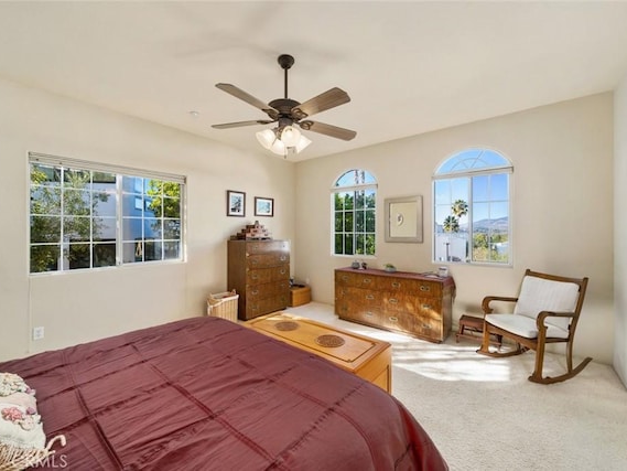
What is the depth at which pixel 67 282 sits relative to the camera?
118 inches

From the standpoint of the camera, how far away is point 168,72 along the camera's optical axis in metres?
2.47

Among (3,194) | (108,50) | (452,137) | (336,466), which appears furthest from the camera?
(452,137)

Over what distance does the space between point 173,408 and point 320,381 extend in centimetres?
62

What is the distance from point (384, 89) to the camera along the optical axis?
8.92 ft

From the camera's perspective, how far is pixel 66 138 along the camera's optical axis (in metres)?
2.99

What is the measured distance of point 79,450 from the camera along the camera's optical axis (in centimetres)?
93

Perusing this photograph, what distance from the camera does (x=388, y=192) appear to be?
4278 millimetres

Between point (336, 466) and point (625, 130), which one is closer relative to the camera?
point (336, 466)

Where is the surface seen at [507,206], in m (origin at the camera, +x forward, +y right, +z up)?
(3.32, 2.36, 0.35)

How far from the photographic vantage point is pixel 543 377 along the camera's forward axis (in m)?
2.46

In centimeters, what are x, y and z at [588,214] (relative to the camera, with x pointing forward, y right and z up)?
(282, 286, 22)

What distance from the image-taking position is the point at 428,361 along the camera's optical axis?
113 inches

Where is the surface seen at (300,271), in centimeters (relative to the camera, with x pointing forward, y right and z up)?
(547, -25, -71)

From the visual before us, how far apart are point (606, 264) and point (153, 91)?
4864 millimetres

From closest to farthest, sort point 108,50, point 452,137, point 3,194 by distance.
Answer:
point 108,50 < point 3,194 < point 452,137

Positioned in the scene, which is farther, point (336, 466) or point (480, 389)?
point (480, 389)

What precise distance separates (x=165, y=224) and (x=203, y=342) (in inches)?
103

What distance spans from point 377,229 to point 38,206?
4.15 m

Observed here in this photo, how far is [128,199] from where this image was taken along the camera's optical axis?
3.54 meters

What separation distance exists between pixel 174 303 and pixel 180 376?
2.73 metres

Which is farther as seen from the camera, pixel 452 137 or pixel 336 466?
pixel 452 137

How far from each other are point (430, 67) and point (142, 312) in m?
4.10
